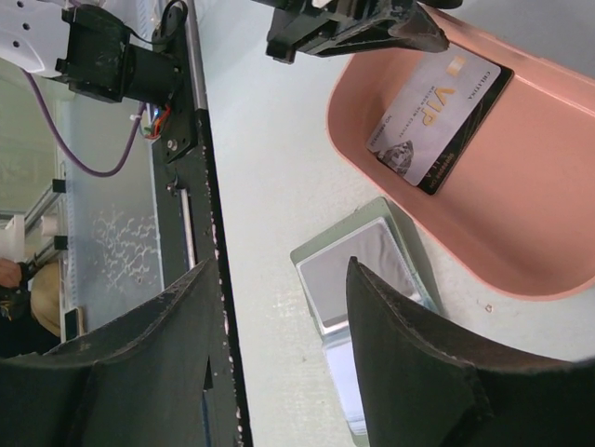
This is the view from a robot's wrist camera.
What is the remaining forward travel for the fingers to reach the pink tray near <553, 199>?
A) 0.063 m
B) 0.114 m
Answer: A
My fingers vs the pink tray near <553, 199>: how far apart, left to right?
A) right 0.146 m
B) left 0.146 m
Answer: A
